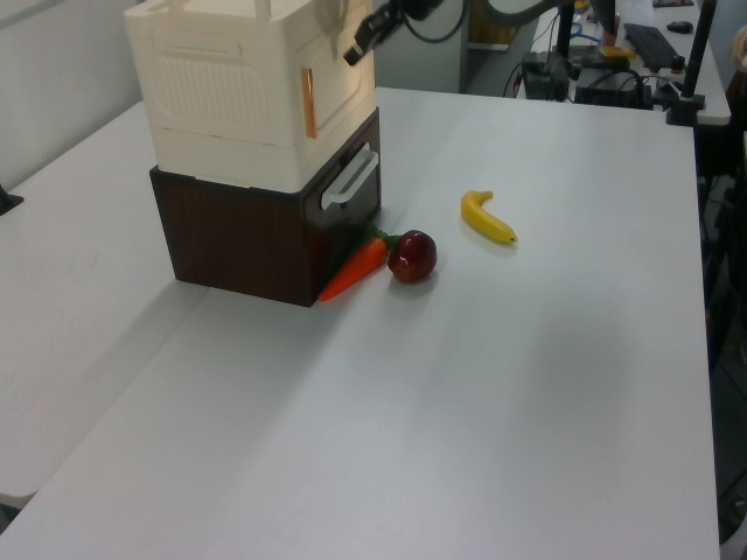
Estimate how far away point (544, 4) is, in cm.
84.2
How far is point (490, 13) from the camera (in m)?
0.87
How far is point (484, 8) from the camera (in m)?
0.87
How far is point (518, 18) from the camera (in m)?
0.86
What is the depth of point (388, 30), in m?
1.03
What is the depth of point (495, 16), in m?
0.87
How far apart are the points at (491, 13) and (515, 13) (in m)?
0.03
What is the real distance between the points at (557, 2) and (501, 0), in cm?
6.6
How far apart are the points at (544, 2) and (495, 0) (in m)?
0.06
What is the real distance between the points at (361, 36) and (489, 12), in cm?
23.3
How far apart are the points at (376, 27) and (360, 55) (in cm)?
8.7
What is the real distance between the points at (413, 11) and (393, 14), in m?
0.03
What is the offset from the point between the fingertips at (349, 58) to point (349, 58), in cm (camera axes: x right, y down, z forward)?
0.0, 0.4, -1.4
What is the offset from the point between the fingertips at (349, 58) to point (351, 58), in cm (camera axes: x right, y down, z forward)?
0.4, 0.5, -1.7
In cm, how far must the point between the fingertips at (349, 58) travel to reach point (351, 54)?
1.9
